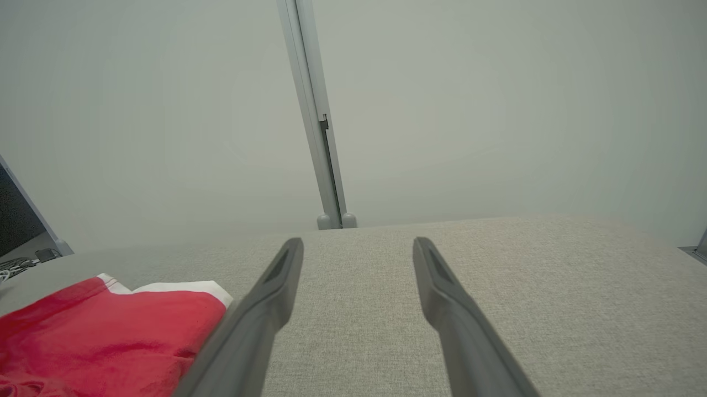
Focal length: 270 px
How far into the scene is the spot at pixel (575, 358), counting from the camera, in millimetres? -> 193
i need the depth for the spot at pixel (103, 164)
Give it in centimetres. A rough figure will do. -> 77
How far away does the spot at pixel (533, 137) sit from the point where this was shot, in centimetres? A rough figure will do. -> 61
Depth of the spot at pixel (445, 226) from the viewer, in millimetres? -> 397
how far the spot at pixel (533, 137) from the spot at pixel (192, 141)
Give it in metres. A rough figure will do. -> 0.84
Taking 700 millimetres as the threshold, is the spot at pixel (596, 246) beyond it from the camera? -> no
